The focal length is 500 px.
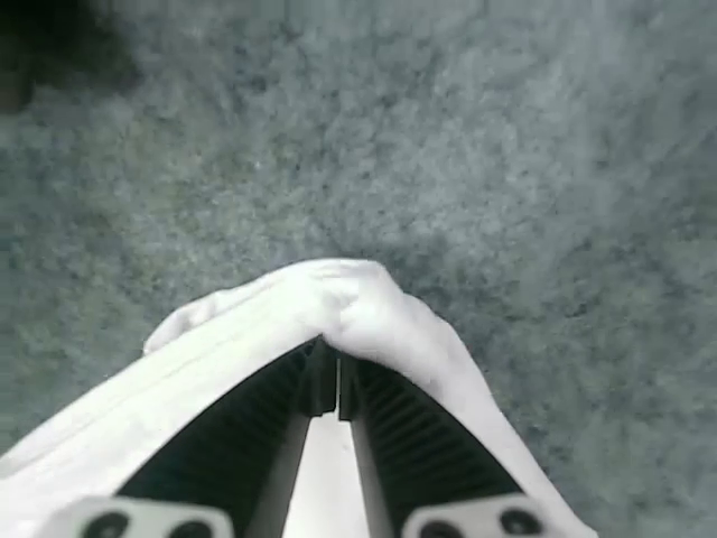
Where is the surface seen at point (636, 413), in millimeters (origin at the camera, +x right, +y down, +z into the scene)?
(75, 40, 142)

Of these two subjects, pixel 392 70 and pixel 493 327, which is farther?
pixel 493 327

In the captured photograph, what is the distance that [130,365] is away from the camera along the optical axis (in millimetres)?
135

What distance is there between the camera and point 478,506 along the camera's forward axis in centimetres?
7.7

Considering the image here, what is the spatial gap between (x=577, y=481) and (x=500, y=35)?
0.129 meters

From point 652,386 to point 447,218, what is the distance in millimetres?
76

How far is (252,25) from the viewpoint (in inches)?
3.83

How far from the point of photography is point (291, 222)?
0.383 ft

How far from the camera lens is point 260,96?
10.4 cm

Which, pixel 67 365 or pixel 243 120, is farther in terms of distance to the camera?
pixel 67 365

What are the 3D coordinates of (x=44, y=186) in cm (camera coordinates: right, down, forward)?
(-7.3, -1.9, 11.4)

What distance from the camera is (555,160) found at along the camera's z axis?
0.109 meters

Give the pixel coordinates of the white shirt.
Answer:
(370, 308)

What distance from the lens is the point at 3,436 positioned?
0.482 ft

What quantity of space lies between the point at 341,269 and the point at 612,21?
75 millimetres

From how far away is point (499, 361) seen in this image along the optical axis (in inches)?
5.29

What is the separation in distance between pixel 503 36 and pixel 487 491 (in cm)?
8.3

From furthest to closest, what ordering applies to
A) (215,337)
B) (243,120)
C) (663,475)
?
(663,475) → (215,337) → (243,120)
